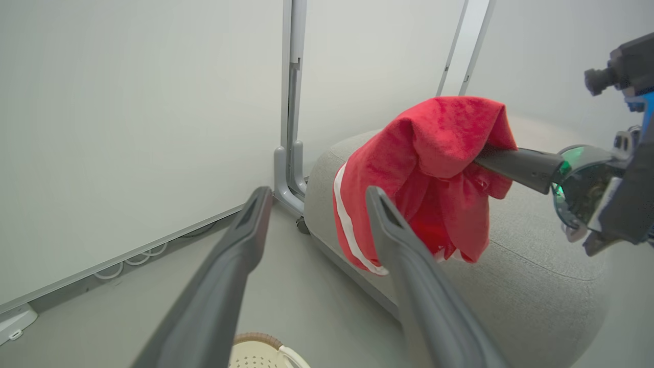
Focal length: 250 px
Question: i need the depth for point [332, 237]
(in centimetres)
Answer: 58.1 centimetres

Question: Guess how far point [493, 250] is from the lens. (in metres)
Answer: 0.348 metres

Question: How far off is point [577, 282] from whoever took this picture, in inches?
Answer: 12.0 inches

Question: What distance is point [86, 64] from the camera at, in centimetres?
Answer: 40.2 centimetres

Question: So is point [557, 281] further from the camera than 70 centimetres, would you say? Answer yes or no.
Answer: no

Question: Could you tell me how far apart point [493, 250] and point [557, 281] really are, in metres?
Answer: 0.079 metres

